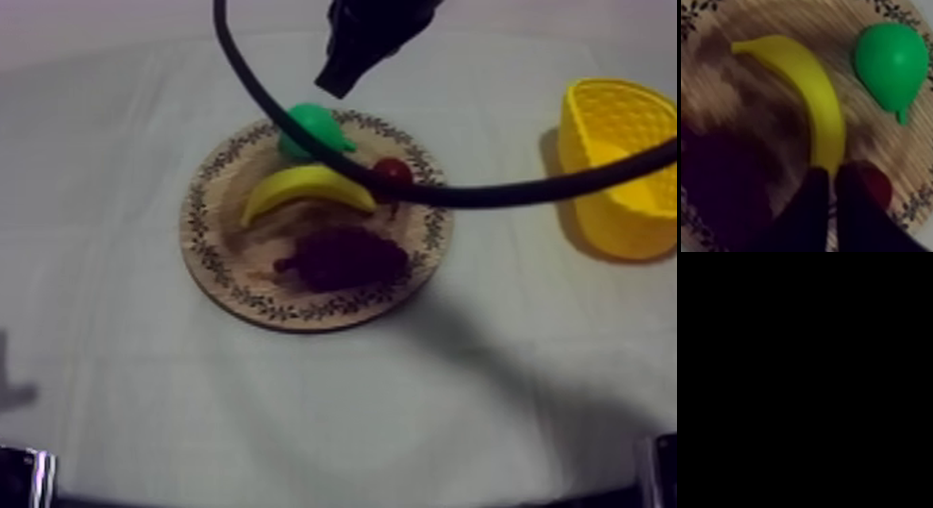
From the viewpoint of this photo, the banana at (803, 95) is 34.2 centimeters away.
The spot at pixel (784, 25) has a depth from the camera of 37.2 centimeters.
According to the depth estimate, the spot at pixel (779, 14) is 37.1 centimeters from the camera.
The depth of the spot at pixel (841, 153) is 34.5 centimeters.
